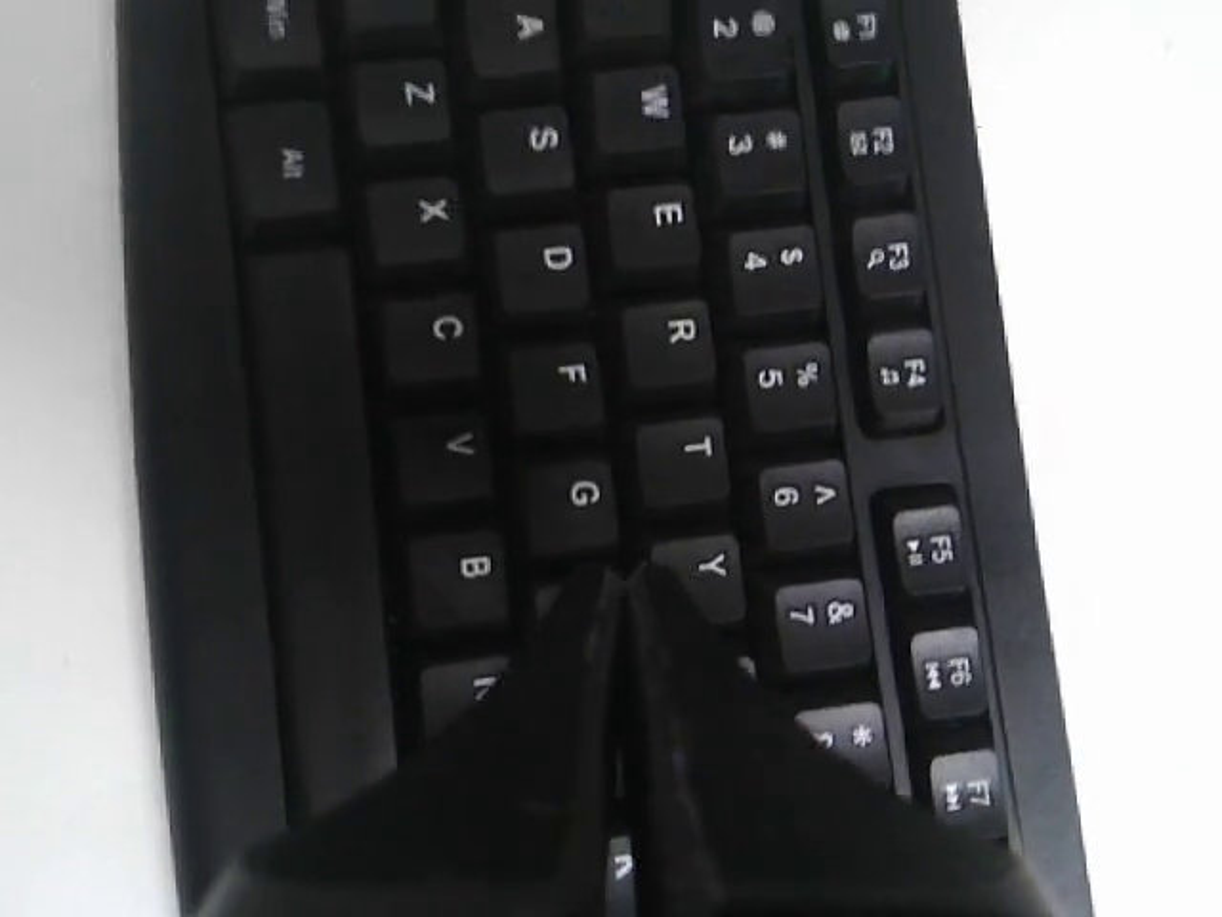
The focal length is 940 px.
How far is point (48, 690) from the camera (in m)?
0.16
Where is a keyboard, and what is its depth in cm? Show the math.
Pixel: (520, 291)
Endpoints: (138, 457), (1020, 457)
Size in the image = 1020 - 138 = 882 px
Actual size ≈ 14.4 cm
Distance from the camera = focal length * actual size / size in the image = 940 * 14.4 / 882 = 15.3 cm
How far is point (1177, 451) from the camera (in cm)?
18.3
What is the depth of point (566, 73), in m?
0.16
